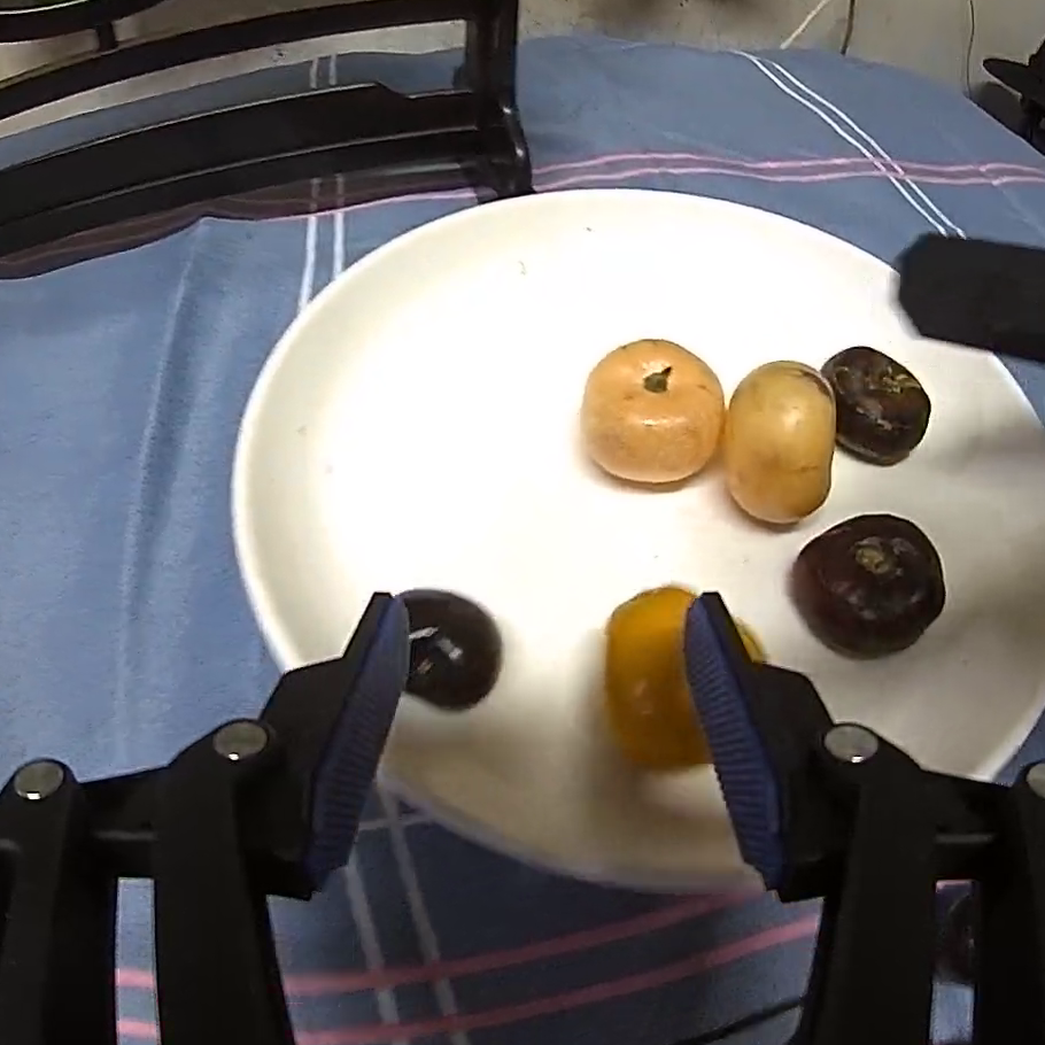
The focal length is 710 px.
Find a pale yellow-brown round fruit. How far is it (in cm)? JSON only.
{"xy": [653, 405], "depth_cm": 19.7}
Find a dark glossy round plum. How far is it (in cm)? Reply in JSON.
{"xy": [871, 577], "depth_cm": 16.7}
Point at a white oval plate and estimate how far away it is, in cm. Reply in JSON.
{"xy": [411, 426], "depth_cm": 22.2}
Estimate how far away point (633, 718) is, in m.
0.140
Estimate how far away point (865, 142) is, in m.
0.369
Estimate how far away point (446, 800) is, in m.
0.123
